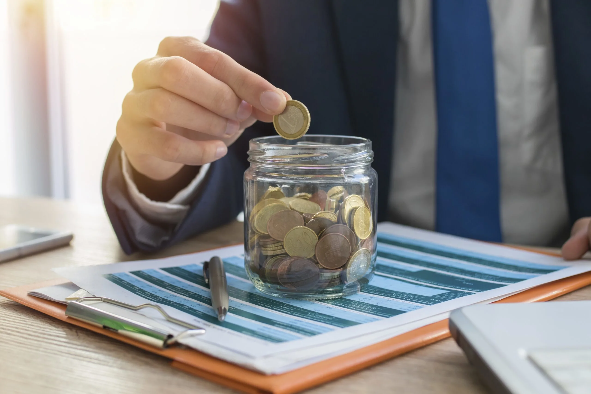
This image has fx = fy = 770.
[request] 0.15 metres wide hole, the glass jar pass or not
[reply] yes
[request] Estimate how far from the lens the ballpoint pen is. Use a full sentence.
[reply] Looking through the camera, the ballpoint pen is about 0.440 metres away.
[request] Would you mind estimating how wide the ballpoint pen is? Use a full sentence.
[reply] The real width of the ballpoint pen is roughly 0.010 metres.
[request] Which has the larger distance to the camera, the shirt cuff seen at x=162, y=208 or the gold coin seen at x=292, y=120? Use a full sentence.
[reply] As for the shirt cuff seen at x=162, y=208 and the gold coin seen at x=292, y=120, the farther away is the shirt cuff.
